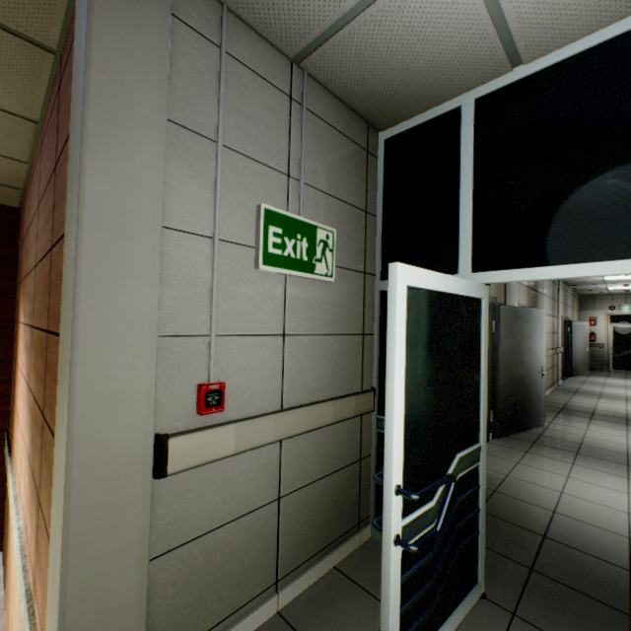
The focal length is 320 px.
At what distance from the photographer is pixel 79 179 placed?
1.18 meters

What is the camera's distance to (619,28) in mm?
1620

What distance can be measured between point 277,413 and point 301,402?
9.5 inches

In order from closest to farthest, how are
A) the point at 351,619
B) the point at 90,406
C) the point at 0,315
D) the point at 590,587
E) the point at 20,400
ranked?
the point at 90,406 → the point at 351,619 → the point at 590,587 → the point at 20,400 → the point at 0,315

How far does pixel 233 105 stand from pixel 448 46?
4.17ft

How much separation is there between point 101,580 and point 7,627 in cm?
397

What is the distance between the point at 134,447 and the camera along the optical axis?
1.30m

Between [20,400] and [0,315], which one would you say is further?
[0,315]

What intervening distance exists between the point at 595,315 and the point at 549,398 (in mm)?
8880

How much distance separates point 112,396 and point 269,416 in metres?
0.79

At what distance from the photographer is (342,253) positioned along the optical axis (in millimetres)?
2307

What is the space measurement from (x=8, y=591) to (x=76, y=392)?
4348 mm

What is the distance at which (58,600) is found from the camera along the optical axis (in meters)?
1.14

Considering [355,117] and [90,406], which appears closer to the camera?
[90,406]

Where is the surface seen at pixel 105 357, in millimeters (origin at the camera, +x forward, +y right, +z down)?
(1227, -815, 163)

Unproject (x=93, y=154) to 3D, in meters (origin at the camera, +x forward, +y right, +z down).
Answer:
(1.20, -0.84, -0.61)

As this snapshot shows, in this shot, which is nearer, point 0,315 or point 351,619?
point 351,619

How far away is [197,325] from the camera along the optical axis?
152 centimetres

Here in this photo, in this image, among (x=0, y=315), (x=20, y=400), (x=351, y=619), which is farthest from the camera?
(x=0, y=315)

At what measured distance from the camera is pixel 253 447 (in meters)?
1.69

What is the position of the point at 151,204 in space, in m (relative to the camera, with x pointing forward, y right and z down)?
(1.34, -0.70, -0.47)

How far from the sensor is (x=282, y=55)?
1897 mm

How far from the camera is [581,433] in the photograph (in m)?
5.23
